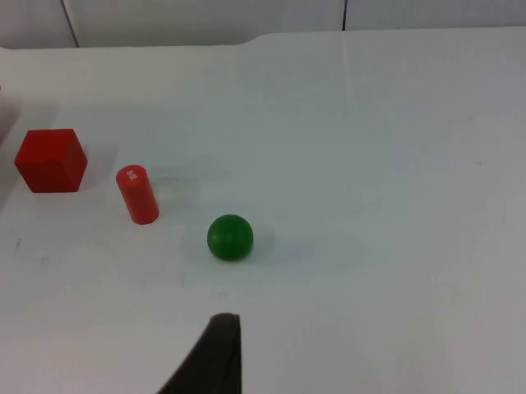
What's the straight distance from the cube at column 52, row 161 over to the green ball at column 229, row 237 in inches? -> Approximately 8.0 inches.
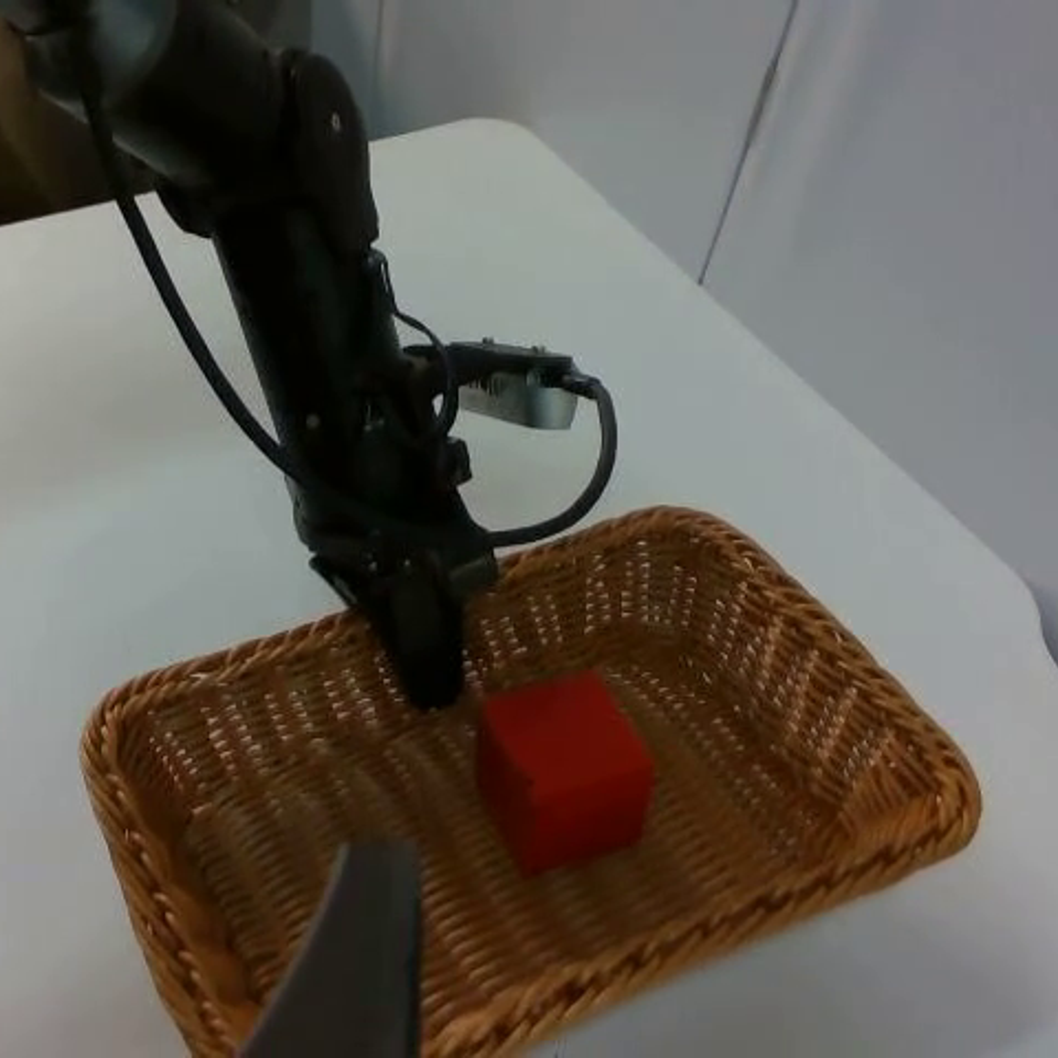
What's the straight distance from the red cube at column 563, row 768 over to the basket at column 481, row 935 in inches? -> Approximately 2.9 inches.
